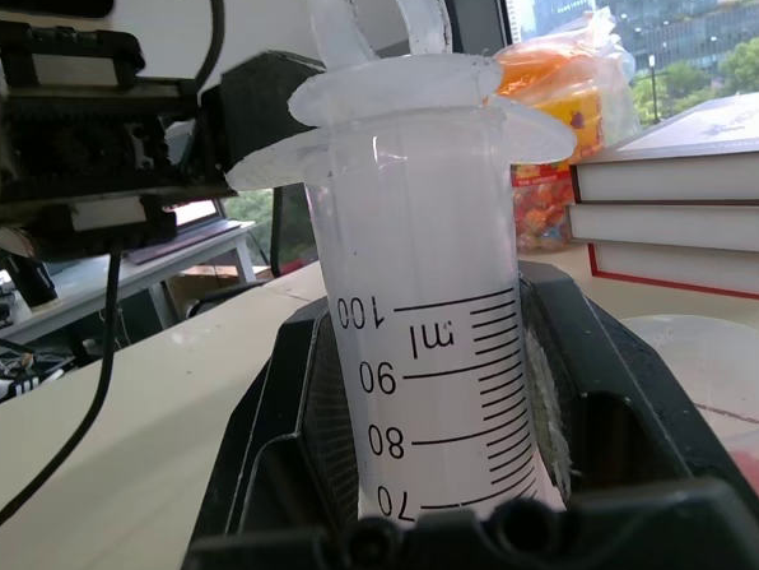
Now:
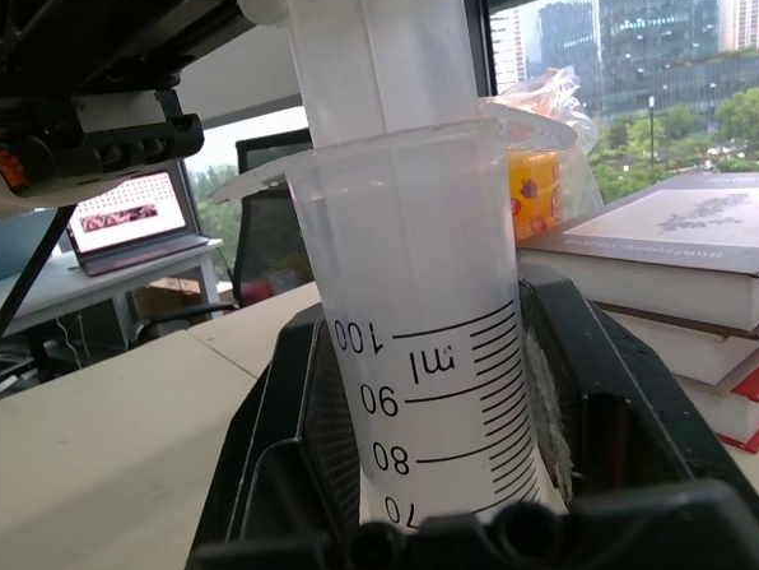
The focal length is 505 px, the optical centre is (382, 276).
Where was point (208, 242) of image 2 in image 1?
[241, 225]
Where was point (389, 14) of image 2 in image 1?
out of view
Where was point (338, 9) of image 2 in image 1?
out of view
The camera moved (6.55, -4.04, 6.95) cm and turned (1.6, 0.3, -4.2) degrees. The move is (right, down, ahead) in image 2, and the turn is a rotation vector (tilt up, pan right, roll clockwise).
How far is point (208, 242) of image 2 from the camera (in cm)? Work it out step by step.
In image 1: (241, 225)
Lens distortion: small
Without the rotation = (241, 225) rotated by (-1.6, -0.3, 4.2) degrees = (242, 229)
Shift in x = 242 − 208 = 34 px
Pixels from centre = 242 − 382 = -140 px
Depth = (focal length × move right − pixels from centre × move ahead) ÷ shift = (505 × 6.55 − (-140) × 6.95) ÷ 34 = (3307.75 − (-973)) ÷ 34 = 4280.75 ÷ 34 = 125.9 cm
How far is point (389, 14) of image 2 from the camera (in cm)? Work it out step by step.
In image 1: out of view, so can't triangulate
Depth by eye ≈ 6.8 cm
